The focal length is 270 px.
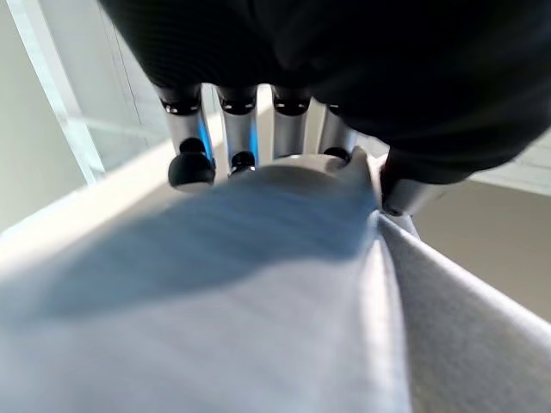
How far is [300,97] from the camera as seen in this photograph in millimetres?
112

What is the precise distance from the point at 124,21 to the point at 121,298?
0.074 metres

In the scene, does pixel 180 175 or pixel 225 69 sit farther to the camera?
pixel 180 175

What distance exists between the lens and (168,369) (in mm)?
69

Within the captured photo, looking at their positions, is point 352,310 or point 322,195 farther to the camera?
point 322,195

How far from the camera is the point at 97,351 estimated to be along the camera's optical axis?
6.8cm

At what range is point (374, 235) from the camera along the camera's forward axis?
9.3cm

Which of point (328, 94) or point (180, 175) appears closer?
point (328, 94)

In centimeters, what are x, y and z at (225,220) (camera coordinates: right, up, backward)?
(-2.1, 0.0, -9.9)

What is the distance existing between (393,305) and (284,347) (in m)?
0.033

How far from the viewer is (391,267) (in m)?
0.085

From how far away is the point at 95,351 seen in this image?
0.068m

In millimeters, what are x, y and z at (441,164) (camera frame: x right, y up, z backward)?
(46, 17, -78)

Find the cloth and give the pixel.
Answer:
(258,301)

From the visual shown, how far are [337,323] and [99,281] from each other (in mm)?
73

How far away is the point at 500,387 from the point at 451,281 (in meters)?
0.027

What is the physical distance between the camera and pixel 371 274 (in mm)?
83

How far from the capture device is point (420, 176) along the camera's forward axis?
8.7 cm
